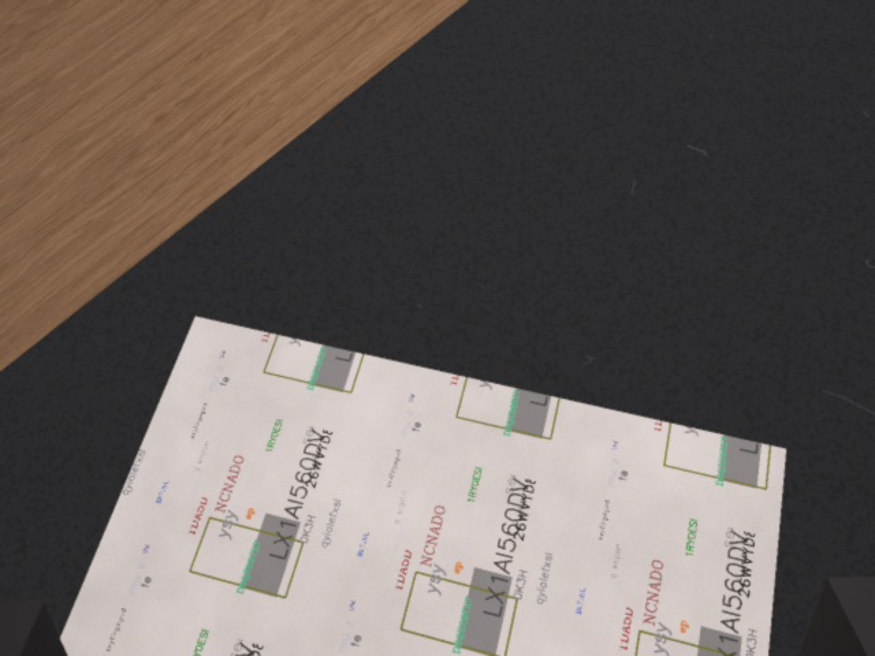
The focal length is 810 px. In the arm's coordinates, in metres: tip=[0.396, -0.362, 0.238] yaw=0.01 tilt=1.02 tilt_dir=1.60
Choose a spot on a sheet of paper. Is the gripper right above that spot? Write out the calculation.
Sheet of paper: pixel (421, 518)
Going straight down, the gripper lands: below the picture
Offset right in the picture ≈ -0.017 m
Offset up in the picture ≈ 0.068 m
Picture right, in the arm's axes = (cos(yaw), sin(yaw)) = (cos(0.01), sin(0.01)) = (1.000, 0.010)
Picture up, in the arm's axes = (-sin(yaw), cos(yaw)) = (-0.010, 1.000)
Move = offset right × picture right + offset up × picture up = -0.017 × (1.000, 0.010) + 0.068 × (-0.010, 1.000) = (-0.018, 0.068) m
Target = tip + move = (0.396, -0.362) + (-0.018, 0.068) = (0.378, -0.294) m
Length of the move = √((-0.018)² + 0.068²) = 0.070 m
Lined up (within 0.02 m)? 0.070 ≥ 0.02, so no
